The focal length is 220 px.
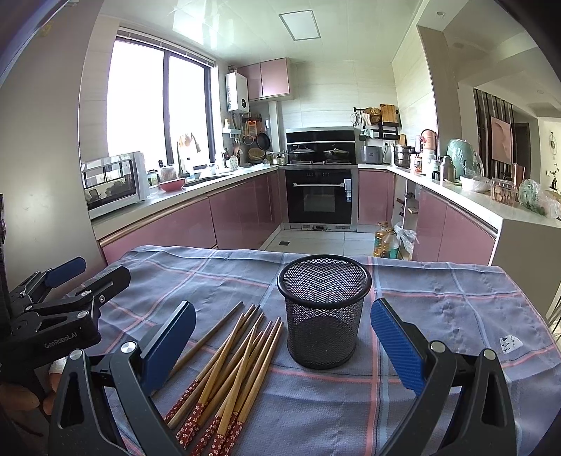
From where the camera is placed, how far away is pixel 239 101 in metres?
2.15

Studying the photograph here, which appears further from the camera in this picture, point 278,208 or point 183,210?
point 278,208

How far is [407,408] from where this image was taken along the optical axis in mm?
130

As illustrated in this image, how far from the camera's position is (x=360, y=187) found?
2.19m

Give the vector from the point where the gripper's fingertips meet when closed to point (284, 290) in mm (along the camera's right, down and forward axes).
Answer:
(1, 4, 56)

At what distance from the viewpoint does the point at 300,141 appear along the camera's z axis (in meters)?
2.54

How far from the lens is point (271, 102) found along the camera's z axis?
2.45 meters

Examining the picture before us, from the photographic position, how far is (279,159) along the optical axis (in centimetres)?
261.0

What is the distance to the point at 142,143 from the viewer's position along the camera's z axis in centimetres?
128.4

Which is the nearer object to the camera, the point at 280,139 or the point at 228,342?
the point at 228,342

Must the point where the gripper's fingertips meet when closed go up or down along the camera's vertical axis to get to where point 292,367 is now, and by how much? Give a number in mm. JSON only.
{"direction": "down", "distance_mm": 98}

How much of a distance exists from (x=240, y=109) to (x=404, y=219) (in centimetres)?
217.4

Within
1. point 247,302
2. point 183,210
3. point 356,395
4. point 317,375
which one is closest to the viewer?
point 356,395

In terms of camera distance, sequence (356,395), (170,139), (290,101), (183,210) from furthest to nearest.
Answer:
(290,101) → (170,139) → (183,210) → (356,395)

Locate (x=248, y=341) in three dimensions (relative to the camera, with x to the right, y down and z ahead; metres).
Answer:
(-0.042, 0.121, 0.244)

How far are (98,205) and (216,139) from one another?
72.10 inches

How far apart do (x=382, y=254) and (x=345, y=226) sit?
2.566 feet

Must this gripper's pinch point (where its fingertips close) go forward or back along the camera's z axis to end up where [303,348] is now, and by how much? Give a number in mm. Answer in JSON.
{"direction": "forward", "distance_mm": 71}

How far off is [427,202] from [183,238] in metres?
1.33

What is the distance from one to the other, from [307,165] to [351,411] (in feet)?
7.69

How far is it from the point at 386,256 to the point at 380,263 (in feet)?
4.88

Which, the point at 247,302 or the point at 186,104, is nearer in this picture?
the point at 247,302

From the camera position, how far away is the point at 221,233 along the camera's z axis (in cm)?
135.9

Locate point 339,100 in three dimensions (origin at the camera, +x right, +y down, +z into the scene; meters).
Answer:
(0.746, -1.855, 2.289)

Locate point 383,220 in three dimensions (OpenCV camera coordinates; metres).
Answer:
(1.160, -0.259, 2.273)

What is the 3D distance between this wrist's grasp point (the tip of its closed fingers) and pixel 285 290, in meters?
0.06

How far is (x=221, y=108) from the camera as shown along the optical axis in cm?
206.4
